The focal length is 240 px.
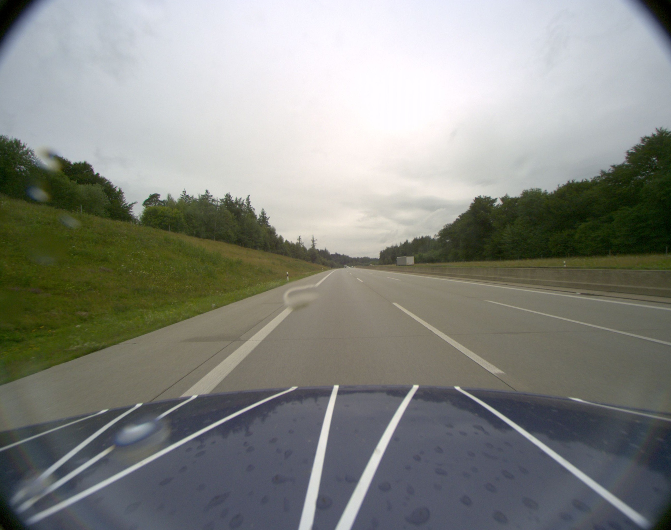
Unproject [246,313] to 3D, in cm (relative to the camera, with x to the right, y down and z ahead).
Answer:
(-331, 168, 865)

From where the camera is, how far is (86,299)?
931cm

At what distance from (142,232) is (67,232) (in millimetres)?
7489

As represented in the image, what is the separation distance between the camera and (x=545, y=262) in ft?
126

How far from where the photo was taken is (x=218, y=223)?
60.7 m

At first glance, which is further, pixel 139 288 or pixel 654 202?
pixel 654 202

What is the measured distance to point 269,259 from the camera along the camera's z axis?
52.9 metres

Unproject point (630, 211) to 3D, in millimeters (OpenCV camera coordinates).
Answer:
(43813, -8363, 35200)

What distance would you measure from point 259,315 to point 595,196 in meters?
65.5

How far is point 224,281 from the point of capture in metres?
20.0

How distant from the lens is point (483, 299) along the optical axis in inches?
402

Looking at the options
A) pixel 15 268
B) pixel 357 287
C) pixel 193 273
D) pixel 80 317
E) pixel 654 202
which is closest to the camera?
pixel 80 317

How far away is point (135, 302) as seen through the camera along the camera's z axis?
34.9ft

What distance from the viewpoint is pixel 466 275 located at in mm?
21000

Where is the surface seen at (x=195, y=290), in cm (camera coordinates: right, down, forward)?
(-886, 141, 1478)

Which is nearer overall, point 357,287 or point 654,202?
point 357,287

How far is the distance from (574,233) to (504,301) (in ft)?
189

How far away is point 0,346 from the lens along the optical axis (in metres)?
5.72

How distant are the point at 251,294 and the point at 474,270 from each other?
1773 cm

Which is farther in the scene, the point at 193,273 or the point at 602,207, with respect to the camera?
the point at 602,207

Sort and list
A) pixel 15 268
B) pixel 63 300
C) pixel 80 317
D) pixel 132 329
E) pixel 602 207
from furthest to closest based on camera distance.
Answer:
pixel 602 207, pixel 15 268, pixel 63 300, pixel 80 317, pixel 132 329

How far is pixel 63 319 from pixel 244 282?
46.6 ft

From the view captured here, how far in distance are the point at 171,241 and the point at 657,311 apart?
3398 cm
